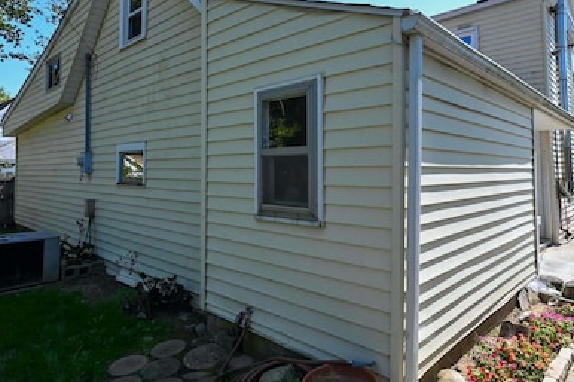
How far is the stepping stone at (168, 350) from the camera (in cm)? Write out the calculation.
Endpoints: (149, 352), (186, 346)
True size ≈ 40.8 cm
Size in pixels = √((186 - 149)² + (352 - 346)²) = 37 px
Focal length ≈ 390 px
Distance from the camera = focal length × true size / size in pixels = 390 × 40.8 / 37 = 430.1 cm
